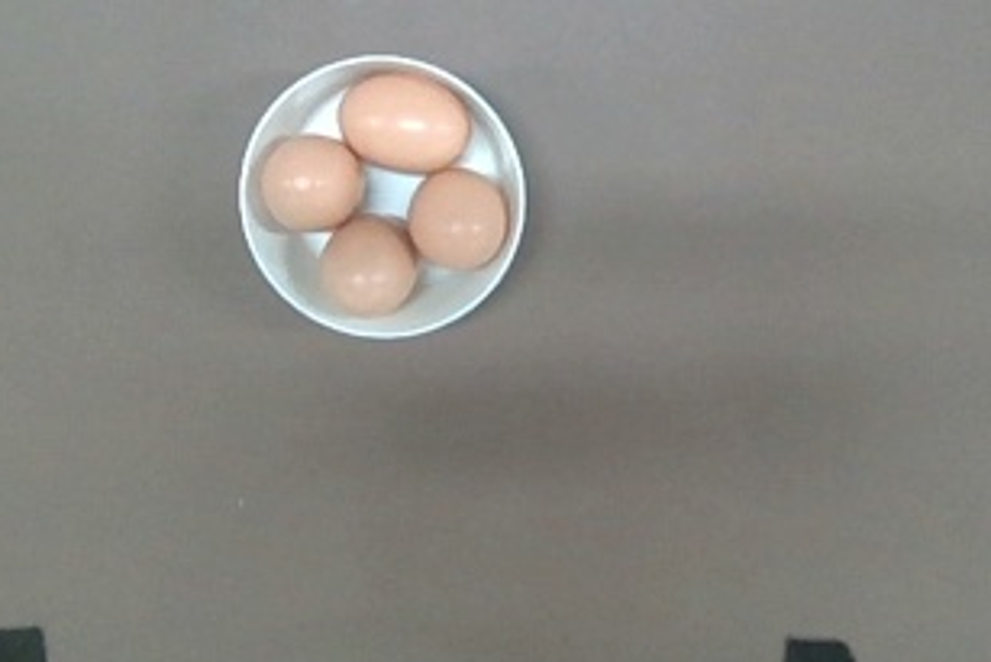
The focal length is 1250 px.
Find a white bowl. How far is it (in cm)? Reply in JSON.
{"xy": [288, 256], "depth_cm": 53.8}
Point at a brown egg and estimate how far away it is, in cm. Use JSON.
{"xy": [459, 208], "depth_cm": 51.7}
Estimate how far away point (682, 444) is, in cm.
58.2
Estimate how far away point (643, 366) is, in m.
0.576
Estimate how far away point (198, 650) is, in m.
0.605
